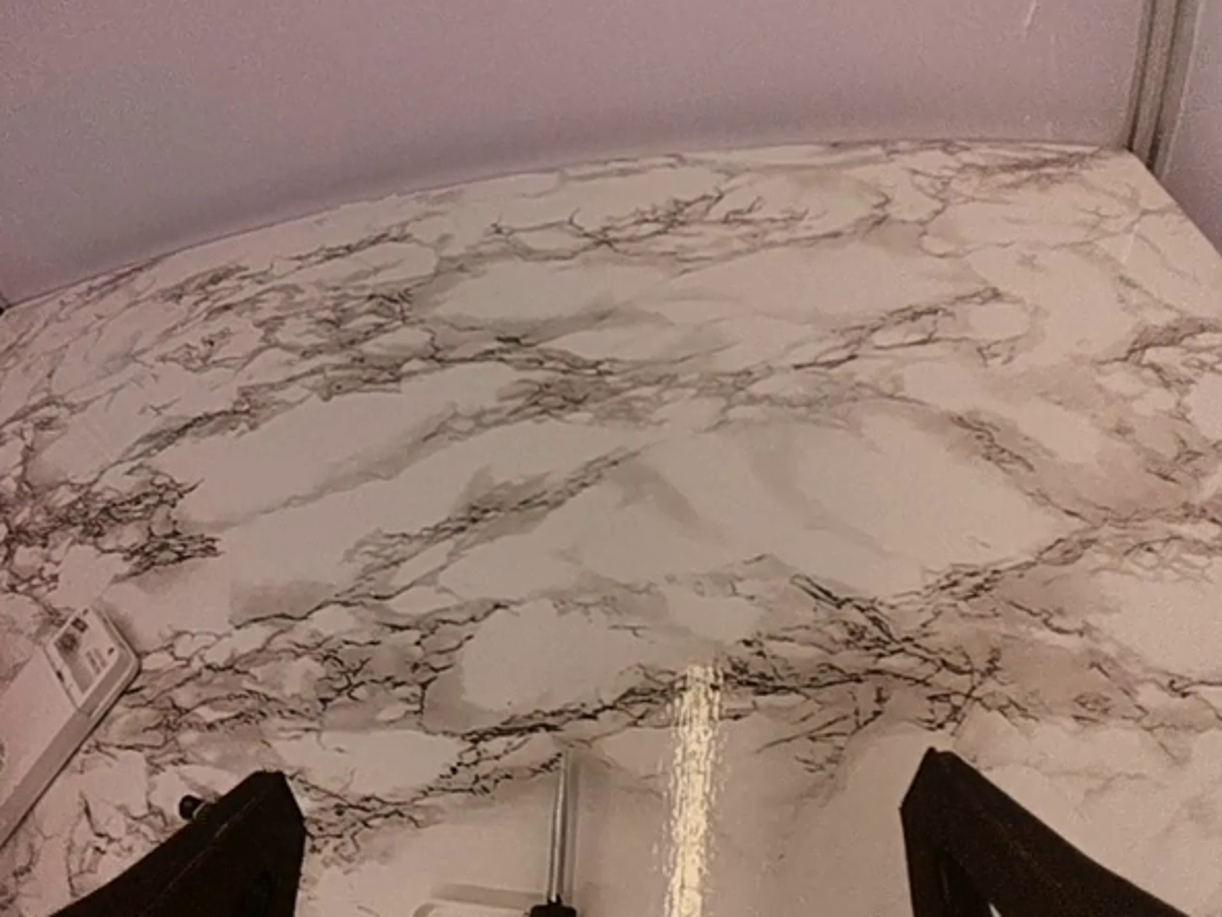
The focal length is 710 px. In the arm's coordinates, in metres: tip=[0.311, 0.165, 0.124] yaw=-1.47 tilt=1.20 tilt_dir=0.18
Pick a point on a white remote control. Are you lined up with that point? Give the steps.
White remote control: at (75, 676)
Going straight down, the gripper lands at: (673, 896)
Offset right in the picture ≈ -0.259 m
Offset up in the picture ≈ 0.071 m
Picture right, in the arm's axes = (cos(yaw), sin(yaw)) = (cos(-1.47), sin(-1.47)) = (0.101, -0.995)
Picture up, in the arm's axes = (-sin(yaw), cos(yaw)) = (0.995, 0.101)
Move = offset right × picture right + offset up × picture up = -0.259 × (0.101, -0.995) + 0.071 × (0.995, 0.101) = (0.044, 0.265) m
New position = tip + move = (0.311, 0.165) + (0.044, 0.265) = (0.355, 0.430) m
Distance to move = √(0.044² + 0.265²) = 0.269 m
Lined up (within 0.02 m)? 0.269 ≥ 0.02, so no
